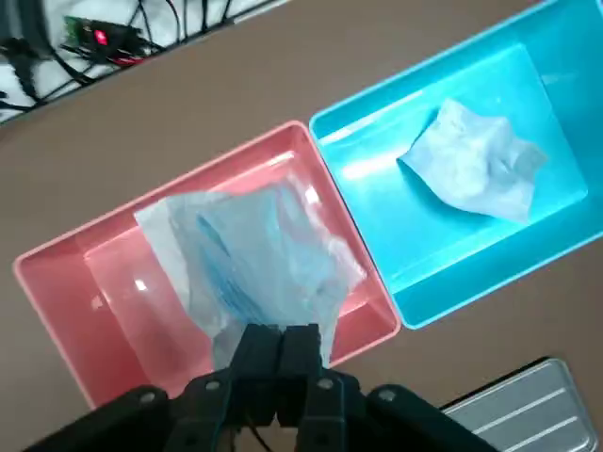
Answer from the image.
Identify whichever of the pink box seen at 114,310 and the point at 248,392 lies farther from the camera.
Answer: That would be the pink box seen at 114,310.
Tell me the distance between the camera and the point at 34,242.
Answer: Roughly 453 millimetres from the viewpoint.
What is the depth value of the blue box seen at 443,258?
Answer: Roughly 470 millimetres.
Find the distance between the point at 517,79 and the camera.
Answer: 462 millimetres or so.
